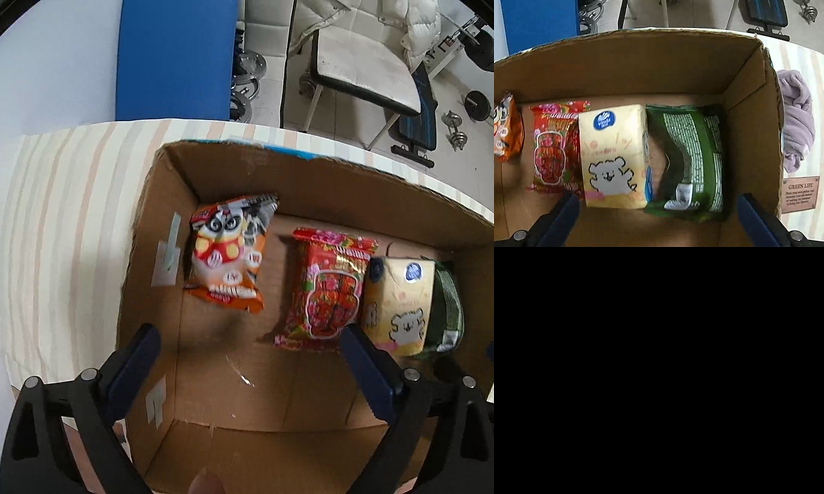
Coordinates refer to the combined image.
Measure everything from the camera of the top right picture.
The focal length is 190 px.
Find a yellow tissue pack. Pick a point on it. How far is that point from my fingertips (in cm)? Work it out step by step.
Where the fingertips would meet: at (659, 191), depth ≈ 12.9 cm
Yellow tissue pack: at (612, 156), depth ≈ 15.1 cm
Ahead = object depth - fingertip depth = 15.1 - 12.9 = 2.2 cm
Right of the fingertips ≈ -3.9 cm
Down from the fingertips ≈ -2.3 cm
Distance = √(ahead² + right² + down²) = √(2.2² + (-3.9)² + (-2.3)²) = 5.0 cm
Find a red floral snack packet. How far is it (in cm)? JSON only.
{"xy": [553, 147], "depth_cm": 17.1}
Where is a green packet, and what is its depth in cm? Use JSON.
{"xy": [689, 162], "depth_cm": 14.4}
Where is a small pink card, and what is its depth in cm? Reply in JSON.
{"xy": [800, 193], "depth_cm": 18.7}
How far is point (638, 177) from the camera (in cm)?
14.9
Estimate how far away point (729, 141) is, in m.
0.172
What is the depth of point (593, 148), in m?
0.154
